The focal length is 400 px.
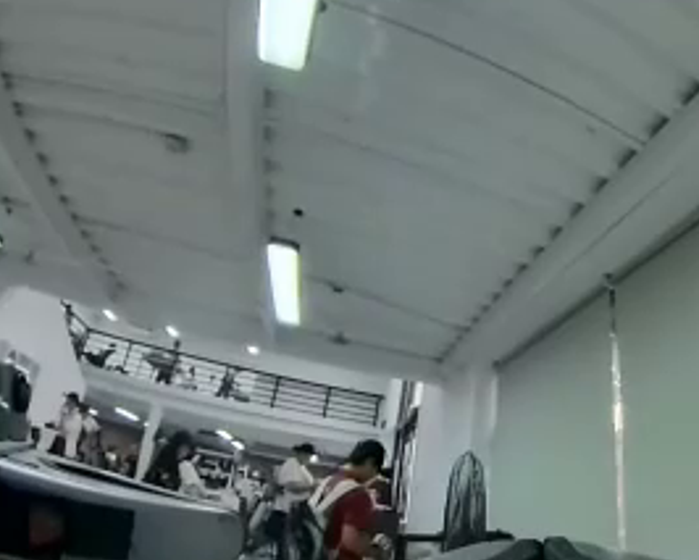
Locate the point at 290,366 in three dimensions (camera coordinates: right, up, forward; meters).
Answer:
(-0.921, -1.271, 6.339)

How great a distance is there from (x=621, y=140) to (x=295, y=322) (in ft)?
9.897

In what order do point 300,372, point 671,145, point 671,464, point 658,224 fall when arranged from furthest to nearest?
point 300,372 > point 658,224 > point 671,145 > point 671,464

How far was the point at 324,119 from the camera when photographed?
2317 millimetres

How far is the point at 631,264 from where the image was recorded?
1.956 m

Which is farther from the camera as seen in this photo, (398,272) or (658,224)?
(398,272)

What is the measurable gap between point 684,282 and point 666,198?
461mm

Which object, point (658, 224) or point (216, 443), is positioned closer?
point (658, 224)

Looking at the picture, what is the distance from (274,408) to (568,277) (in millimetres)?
4922

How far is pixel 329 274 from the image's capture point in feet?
12.217

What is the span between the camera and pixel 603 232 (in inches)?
76.17

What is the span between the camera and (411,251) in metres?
3.124

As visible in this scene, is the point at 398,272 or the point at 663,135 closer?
the point at 663,135

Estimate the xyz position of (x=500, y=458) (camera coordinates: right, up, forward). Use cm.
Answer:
(121.6, -157.4, 311.5)

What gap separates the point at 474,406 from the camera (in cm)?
366.0

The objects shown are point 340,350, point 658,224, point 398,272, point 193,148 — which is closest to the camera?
point 658,224

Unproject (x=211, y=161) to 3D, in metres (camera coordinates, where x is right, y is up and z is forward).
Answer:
(-0.937, 0.770, 2.865)

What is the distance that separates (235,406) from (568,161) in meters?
5.801

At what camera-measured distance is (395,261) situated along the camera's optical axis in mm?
3294

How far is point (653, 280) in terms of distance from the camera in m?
1.723

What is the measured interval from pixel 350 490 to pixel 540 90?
2.339 meters

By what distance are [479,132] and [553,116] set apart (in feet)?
1.322

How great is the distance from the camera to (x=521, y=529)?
239.4 cm
